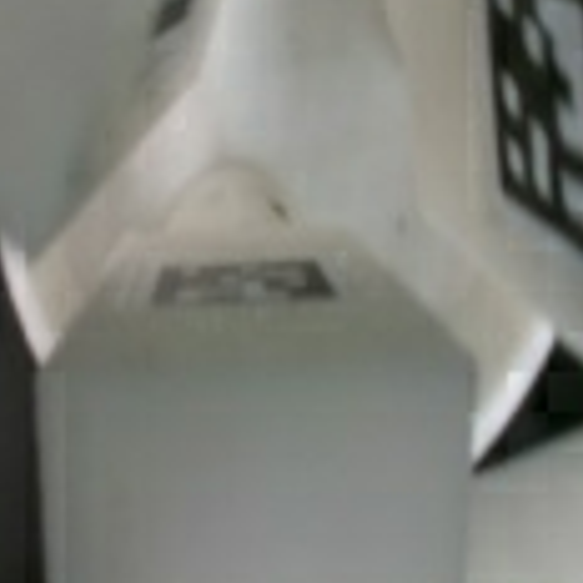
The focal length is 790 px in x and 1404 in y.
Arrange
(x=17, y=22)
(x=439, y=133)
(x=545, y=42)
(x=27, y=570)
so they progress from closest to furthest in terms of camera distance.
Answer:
(x=17, y=22)
(x=545, y=42)
(x=439, y=133)
(x=27, y=570)

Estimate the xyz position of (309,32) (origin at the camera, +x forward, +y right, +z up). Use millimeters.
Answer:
(150, 3, 27)

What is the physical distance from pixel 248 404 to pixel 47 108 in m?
0.022

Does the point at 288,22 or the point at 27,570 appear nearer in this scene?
the point at 288,22

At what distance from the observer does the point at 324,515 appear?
7.2 centimetres

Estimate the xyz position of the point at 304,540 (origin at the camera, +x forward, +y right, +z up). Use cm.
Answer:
(7.2, 0.1, -1.3)

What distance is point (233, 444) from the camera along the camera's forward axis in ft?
0.228

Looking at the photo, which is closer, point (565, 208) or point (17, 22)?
point (17, 22)

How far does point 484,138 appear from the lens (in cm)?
11.8

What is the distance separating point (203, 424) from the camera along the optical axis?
0.226ft

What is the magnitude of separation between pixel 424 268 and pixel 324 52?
32mm

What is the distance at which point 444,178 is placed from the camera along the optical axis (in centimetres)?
13.4

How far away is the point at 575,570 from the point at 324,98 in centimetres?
6.7

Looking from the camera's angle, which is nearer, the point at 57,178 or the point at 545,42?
the point at 57,178

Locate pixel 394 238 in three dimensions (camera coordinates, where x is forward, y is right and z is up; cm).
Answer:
(15.9, 2.0, 0.6)

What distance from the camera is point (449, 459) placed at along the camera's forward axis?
0.241 feet

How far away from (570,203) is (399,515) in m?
0.041

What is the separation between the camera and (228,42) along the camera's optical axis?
0.487ft

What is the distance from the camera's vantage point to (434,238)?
15.9 cm

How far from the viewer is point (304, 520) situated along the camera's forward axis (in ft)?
0.236

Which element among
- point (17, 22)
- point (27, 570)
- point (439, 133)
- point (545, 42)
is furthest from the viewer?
point (27, 570)

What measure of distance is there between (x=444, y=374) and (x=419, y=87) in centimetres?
7.2
